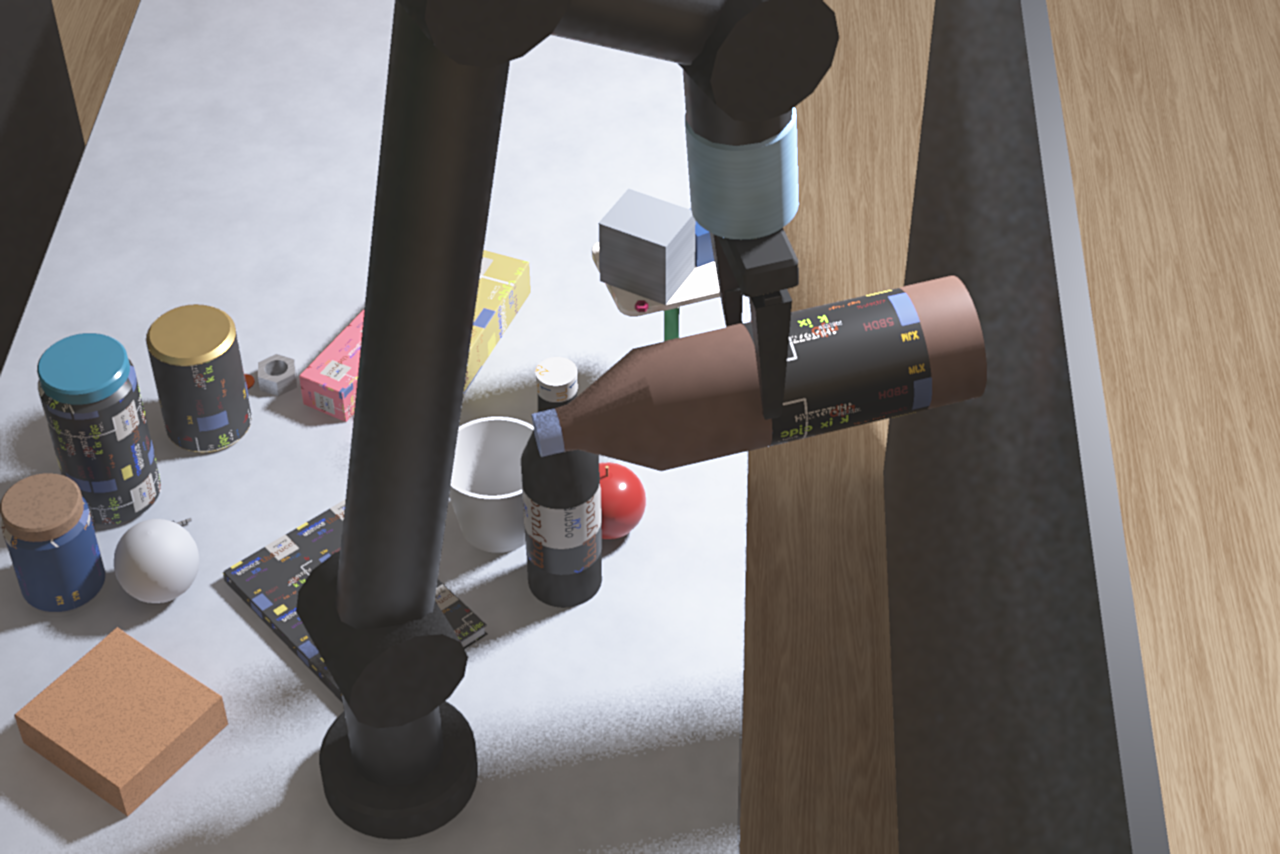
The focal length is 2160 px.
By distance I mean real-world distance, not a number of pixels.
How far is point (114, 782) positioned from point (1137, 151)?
7.833 feet

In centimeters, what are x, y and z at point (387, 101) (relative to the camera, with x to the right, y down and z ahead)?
(-14.0, -18.1, 120.0)

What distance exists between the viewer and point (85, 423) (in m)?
1.692

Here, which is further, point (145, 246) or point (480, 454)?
point (145, 246)

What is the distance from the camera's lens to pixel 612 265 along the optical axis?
1.737m

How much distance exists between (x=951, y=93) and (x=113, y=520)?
3.213ft

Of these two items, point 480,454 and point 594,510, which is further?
point 480,454

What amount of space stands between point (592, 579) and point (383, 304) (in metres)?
0.491

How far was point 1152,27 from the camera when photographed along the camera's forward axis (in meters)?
3.751

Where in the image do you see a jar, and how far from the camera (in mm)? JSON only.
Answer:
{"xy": [99, 425], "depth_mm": 1697}

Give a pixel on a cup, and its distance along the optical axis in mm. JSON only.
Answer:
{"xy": [490, 475], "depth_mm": 1786}

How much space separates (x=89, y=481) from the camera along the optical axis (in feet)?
5.704

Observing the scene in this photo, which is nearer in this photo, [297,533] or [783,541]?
[297,533]

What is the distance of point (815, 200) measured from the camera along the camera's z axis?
342.0cm

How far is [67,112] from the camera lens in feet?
8.485

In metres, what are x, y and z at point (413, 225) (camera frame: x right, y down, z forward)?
(-0.129, -0.114, 1.228)

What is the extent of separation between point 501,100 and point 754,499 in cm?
180.4

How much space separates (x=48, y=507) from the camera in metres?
1.660

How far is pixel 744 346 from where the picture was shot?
147.4 centimetres
